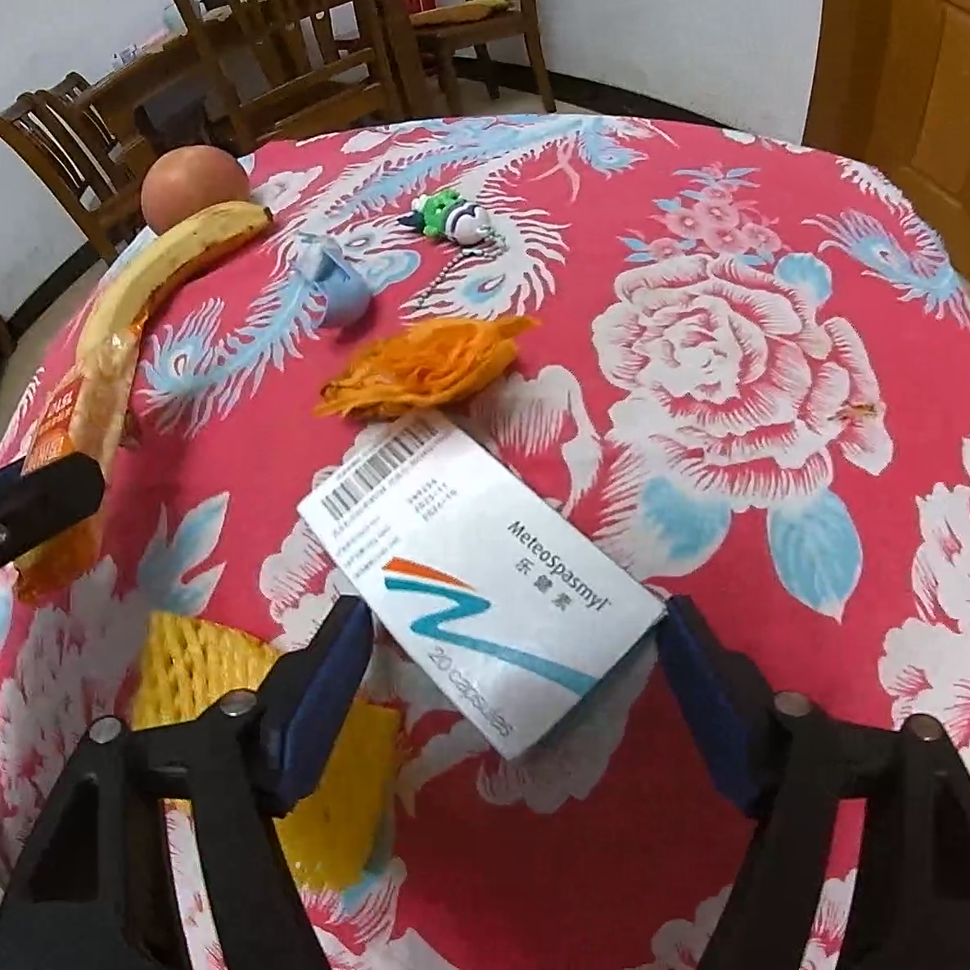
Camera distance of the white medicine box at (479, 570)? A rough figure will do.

It's roughly 11 cm from the lens.

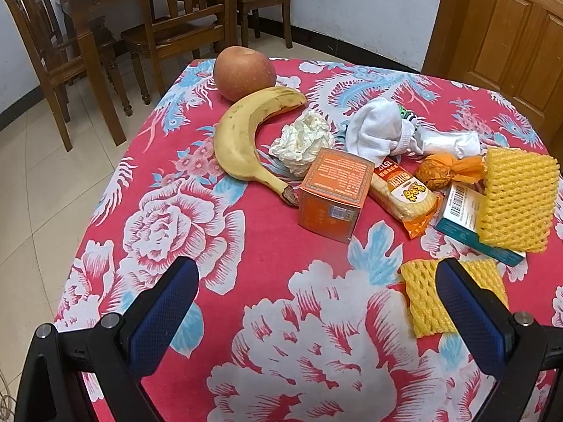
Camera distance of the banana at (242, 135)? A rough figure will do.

It's roughly 24 cm from the lens.

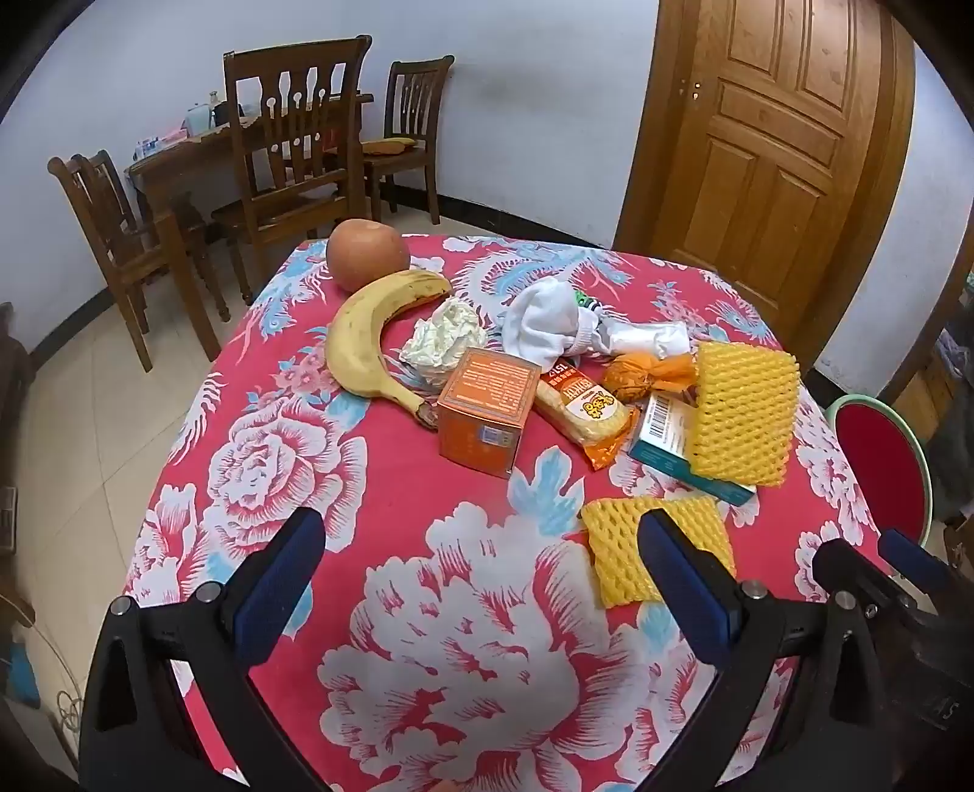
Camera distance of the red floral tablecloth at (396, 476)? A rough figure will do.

It's roughly 20 cm from the lens.

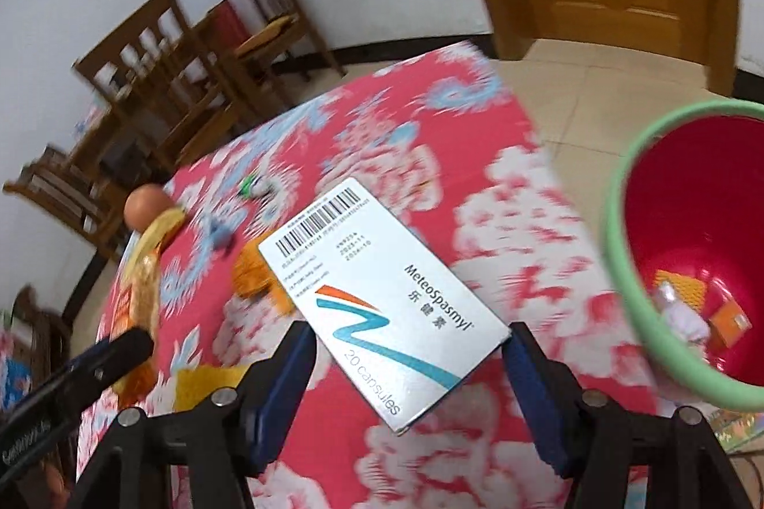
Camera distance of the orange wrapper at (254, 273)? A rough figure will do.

It's roughly 24 cm from the lens.

